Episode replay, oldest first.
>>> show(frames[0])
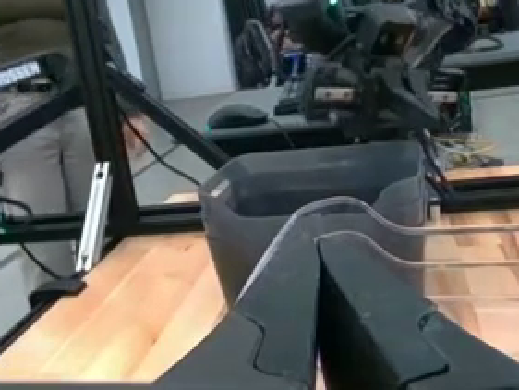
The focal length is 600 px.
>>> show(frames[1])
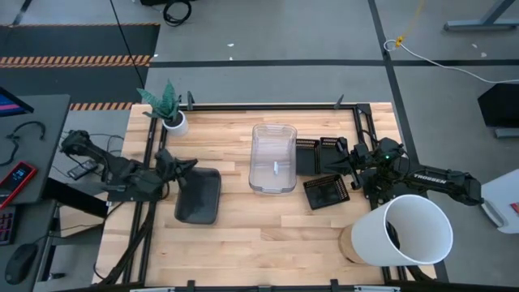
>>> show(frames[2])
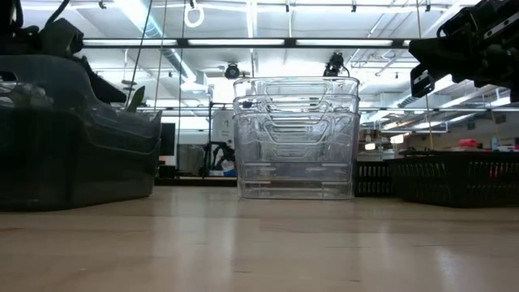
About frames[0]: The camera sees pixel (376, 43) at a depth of 58.8 cm.
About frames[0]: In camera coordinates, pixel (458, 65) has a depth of 102.8 cm.
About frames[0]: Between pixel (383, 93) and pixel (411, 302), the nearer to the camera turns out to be pixel (411, 302).
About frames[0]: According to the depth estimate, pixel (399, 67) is 58.9 cm from the camera.
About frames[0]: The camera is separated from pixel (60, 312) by 62.7 cm.
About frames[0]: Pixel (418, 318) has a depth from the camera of 7.3 cm.
